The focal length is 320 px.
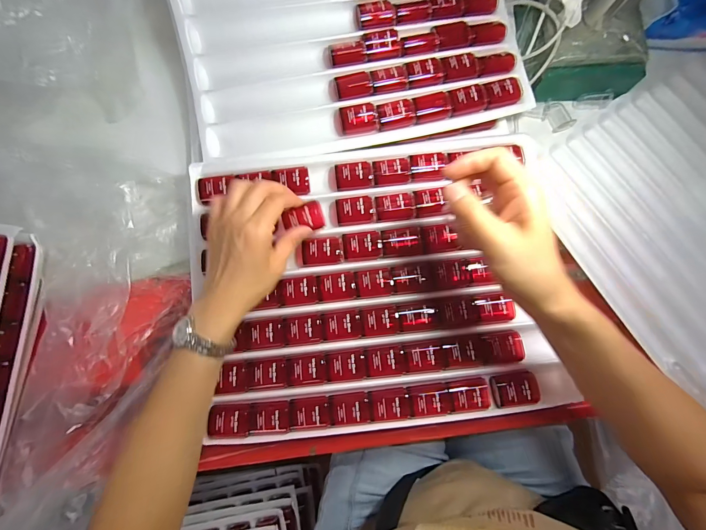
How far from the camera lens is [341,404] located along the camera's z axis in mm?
324

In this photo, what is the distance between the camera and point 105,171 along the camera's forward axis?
1.223ft

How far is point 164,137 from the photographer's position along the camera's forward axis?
16.34 inches

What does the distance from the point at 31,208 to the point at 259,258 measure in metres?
0.28

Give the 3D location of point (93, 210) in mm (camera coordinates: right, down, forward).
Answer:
(-288, -60, 356)

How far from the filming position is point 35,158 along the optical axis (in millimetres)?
332

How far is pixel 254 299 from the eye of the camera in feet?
0.97

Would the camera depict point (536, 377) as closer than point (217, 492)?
Yes

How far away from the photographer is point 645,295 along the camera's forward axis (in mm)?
365

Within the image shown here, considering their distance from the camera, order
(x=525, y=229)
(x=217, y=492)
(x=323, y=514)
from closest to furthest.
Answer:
(x=525, y=229), (x=323, y=514), (x=217, y=492)

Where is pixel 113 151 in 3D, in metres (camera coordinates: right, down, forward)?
(-0.288, -0.136, 0.386)

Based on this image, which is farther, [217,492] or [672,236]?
[217,492]

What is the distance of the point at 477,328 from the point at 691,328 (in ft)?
0.81

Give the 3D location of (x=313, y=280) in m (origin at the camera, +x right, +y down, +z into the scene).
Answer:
(-0.042, 0.016, 0.341)

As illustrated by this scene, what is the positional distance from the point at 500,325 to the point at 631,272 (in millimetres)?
181

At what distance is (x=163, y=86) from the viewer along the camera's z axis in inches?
16.91

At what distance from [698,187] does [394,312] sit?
1.311 ft

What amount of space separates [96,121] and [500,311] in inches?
21.08

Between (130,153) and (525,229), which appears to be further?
(130,153)

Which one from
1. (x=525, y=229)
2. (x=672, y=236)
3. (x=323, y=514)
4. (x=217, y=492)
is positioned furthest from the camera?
(x=217, y=492)

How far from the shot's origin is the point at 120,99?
1.330ft

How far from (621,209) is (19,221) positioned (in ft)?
2.23

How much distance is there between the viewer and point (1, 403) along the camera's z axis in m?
0.33
